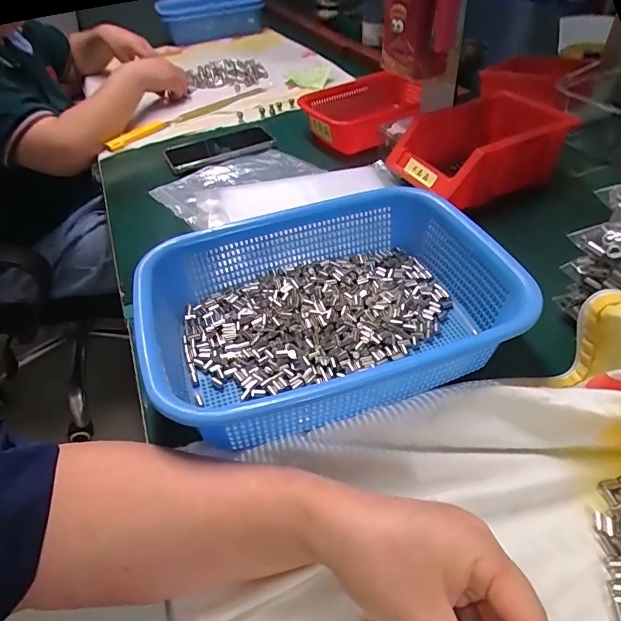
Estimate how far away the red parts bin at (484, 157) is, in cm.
53.1
